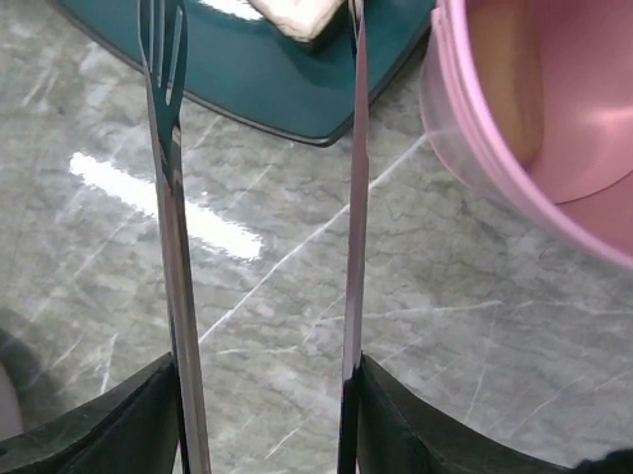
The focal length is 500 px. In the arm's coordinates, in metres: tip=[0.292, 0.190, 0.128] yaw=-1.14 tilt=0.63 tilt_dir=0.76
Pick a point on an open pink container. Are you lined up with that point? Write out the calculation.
Open pink container: at (555, 128)
Spot straight below the gripper: (329, 275)
Error right in the image ≈ 0.098 m
Error up in the image ≈ 0.070 m
Image right, in the arm's axes = (cos(yaw), sin(yaw)) = (cos(-1.14), sin(-1.14)) = (0.418, -0.909)
Image up, in the arm's axes = (-sin(yaw), cos(yaw)) = (0.909, 0.418)
Move = error right · image right + error up · image up = 0.098 · (0.418, -0.909) + 0.070 · (0.909, 0.418) = (0.105, -0.060) m
Target = tip + move = (0.292, 0.190) + (0.105, -0.060) = (0.397, 0.130) m
Length of the move = √(0.105² + (-0.060)²) = 0.121 m
Lined up (within 0.02 m)? 0.121 ≥ 0.02, so no
